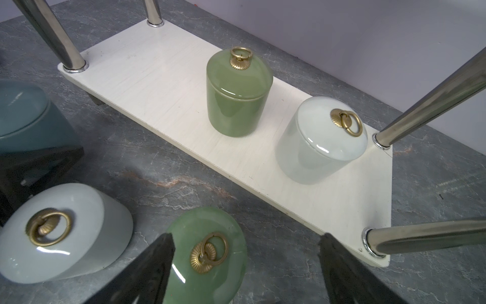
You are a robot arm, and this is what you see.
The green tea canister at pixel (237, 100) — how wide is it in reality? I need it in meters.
About 0.070 m
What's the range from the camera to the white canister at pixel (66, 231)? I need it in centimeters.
About 13.8 cm
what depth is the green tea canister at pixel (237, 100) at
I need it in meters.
About 0.177 m
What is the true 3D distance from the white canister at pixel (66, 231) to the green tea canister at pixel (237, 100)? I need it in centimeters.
About 18.0 cm
